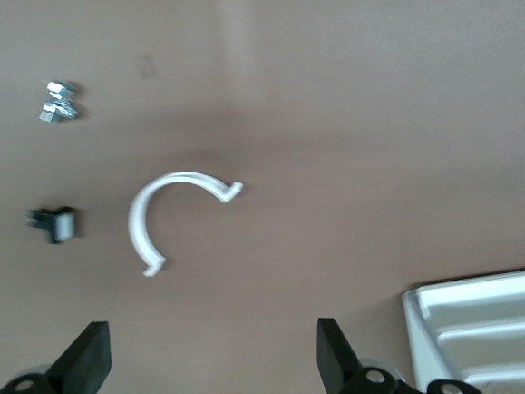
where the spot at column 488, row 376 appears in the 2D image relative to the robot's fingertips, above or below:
below
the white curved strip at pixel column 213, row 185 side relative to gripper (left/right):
left
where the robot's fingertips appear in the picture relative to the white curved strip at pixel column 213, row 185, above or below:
below
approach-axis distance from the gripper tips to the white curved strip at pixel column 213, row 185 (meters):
0.314
